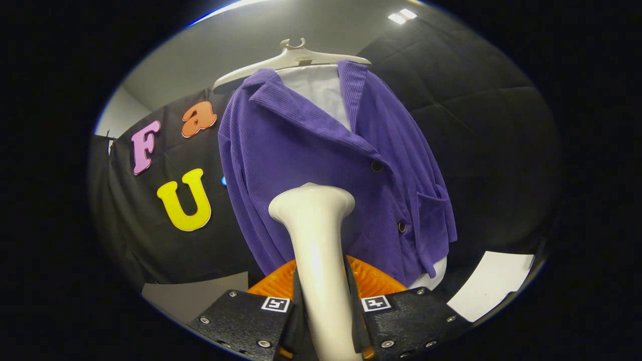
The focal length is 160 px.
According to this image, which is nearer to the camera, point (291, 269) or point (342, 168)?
point (291, 269)

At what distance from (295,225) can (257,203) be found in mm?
90

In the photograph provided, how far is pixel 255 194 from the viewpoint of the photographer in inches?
7.92

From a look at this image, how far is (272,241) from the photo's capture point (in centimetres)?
21.1

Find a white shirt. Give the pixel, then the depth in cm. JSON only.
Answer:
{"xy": [321, 90], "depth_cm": 24.3}

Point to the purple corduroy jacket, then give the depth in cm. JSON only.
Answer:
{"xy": [321, 150], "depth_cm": 22.8}

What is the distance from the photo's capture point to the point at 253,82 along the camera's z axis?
188 millimetres

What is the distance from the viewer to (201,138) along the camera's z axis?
25.05 inches

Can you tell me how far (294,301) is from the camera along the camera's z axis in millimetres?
72

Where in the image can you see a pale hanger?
(293, 57)

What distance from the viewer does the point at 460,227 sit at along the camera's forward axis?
58.5cm

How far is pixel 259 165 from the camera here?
0.670 ft

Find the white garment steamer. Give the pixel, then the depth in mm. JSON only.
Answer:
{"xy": [315, 250], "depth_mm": 117}

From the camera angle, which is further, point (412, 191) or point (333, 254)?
point (412, 191)

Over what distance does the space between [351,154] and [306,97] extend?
13.8cm

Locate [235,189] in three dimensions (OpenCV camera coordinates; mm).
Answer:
(-130, 3, 213)

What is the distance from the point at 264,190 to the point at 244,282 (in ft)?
0.769

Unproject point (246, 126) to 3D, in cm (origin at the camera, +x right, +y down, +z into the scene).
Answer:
(-11.2, -9.8, 19.8)

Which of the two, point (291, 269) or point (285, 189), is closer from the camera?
point (291, 269)

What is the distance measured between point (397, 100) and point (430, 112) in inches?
18.42

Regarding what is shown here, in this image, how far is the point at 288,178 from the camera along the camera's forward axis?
0.707 ft
